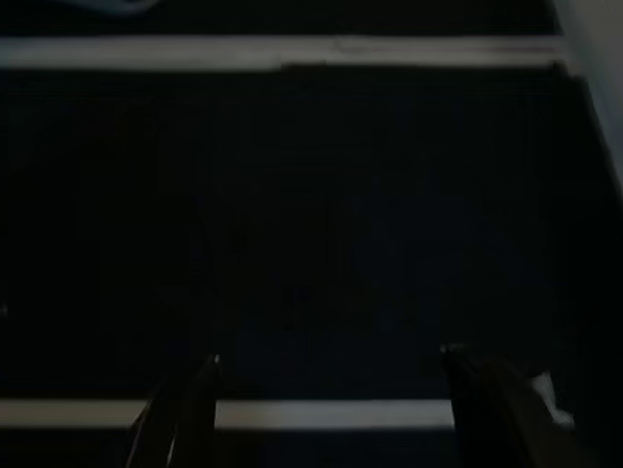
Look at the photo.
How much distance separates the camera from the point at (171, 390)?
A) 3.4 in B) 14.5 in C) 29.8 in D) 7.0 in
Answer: A
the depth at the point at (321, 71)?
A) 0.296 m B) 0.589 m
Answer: B
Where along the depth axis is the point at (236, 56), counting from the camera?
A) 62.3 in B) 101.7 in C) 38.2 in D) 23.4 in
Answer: D
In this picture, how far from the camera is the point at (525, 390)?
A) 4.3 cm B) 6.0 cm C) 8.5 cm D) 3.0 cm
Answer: C
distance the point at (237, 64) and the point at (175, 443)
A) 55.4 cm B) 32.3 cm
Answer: A
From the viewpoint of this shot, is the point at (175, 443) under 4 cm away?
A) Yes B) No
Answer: B
